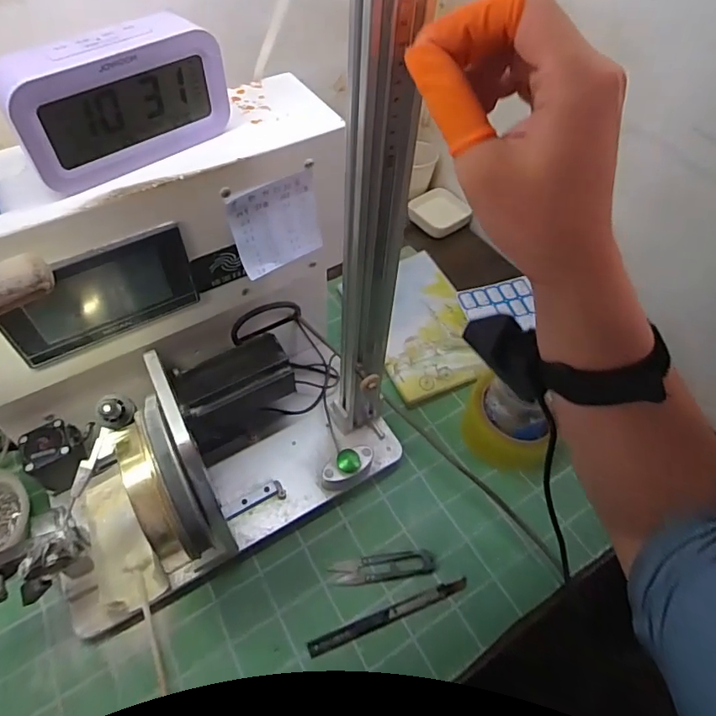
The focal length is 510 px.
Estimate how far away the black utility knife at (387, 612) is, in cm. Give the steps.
Opposite edges: (307, 651), (467, 580)
Real span parallel to the image plane: about 16.0 cm
Apparent span = sqrt((467 - 307)^2 + (651 - 580)^2) = 175 px
Distance = focal length * real span / apparent span = 510 * 16.0 / 175 = 46.6 cm
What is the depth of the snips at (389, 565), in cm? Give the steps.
Opposite edges: (330, 575), (436, 558)
Real span parallel to the image plane: about 10.4 cm
Apparent span = sqrt((436 - 330)^2 + (575 - 558)^2) = 107 px
Distance = focal length * real span / apparent span = 510 * 10.4 / 107 = 49.6 cm
